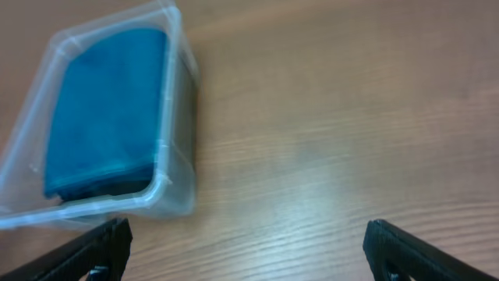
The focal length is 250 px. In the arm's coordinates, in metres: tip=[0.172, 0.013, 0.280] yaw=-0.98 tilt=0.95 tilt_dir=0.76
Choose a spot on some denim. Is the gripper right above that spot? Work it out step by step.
Denim: at (104, 128)
Spot straight below the gripper: (296, 266)
Gap right in the image ≈ -0.273 m
Gap up in the image ≈ 0.189 m
Image right, in the arm's axes = (cos(yaw), sin(yaw)) = (cos(-0.98), sin(-0.98)) = (0.557, -0.830)
Image up, in the arm's axes = (-sin(yaw), cos(yaw)) = (0.830, 0.557)
Move = gap right · image right + gap up · image up = -0.273 · (0.557, -0.830) + 0.189 · (0.830, 0.557) = (0.005, 0.332) m
New position = tip + move = (0.172, 0.013) + (0.005, 0.332) = (0.177, 0.345) m
Length of the move = √(0.005² + 0.332²) = 0.332 m
Lined up (within 0.02 m)? 0.332 ≥ 0.02, so no
